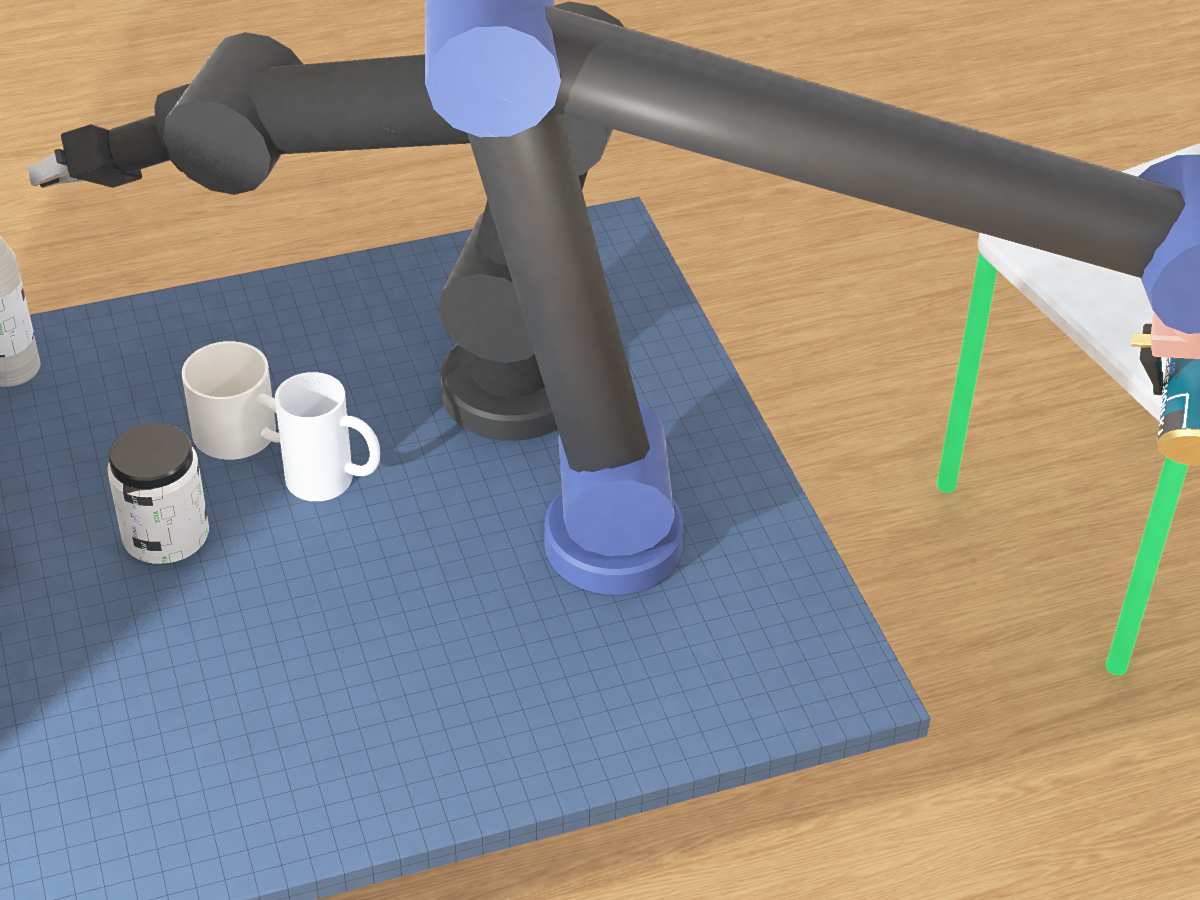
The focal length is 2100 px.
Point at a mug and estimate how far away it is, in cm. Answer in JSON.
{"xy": [235, 415], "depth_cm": 203.7}
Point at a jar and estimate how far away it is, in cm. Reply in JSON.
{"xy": [157, 493], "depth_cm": 190.7}
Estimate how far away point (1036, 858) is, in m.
2.55
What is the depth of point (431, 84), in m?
1.56
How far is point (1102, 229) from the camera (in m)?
1.65
